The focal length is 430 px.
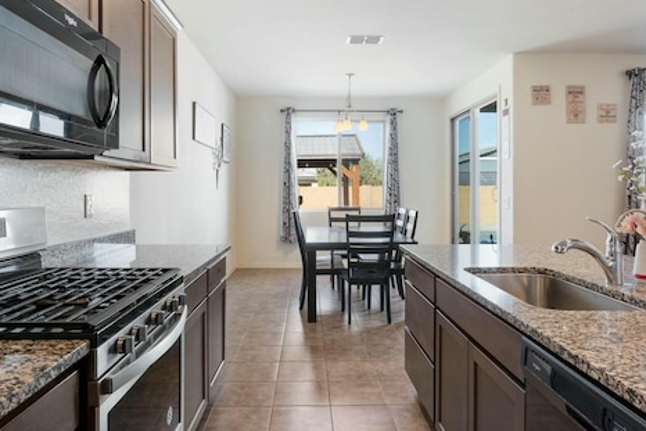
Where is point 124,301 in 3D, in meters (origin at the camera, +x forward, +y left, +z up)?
(1.19, 0.54, -0.23)

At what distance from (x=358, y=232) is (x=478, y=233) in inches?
104

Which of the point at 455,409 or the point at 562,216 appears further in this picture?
the point at 562,216

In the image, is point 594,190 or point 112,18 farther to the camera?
point 594,190

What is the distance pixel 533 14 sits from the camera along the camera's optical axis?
11.2 feet

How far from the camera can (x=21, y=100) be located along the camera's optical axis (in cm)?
105

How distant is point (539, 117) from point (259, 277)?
385 cm

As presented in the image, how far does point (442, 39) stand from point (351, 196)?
3174mm

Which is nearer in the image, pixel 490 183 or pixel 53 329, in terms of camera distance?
pixel 53 329

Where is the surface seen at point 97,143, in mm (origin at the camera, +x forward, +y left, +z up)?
(1436, 762, 246)

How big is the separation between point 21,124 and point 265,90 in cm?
519

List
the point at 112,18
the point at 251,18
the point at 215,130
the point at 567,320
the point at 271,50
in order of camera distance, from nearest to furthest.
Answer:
the point at 567,320 → the point at 112,18 → the point at 251,18 → the point at 271,50 → the point at 215,130

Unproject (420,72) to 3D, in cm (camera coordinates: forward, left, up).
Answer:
(512, -117, 172)

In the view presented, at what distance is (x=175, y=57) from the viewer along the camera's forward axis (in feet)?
8.07

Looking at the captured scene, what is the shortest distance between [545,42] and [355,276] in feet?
9.33

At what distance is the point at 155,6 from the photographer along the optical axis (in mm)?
2109

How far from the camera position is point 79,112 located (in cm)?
134

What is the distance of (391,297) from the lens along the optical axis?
4881 mm

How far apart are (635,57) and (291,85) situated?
3845mm

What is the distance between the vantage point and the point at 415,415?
94.7 inches

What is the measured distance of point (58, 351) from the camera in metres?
0.91

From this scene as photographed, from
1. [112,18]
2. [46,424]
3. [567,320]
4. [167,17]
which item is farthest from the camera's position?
[167,17]

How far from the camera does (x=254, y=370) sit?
2941mm
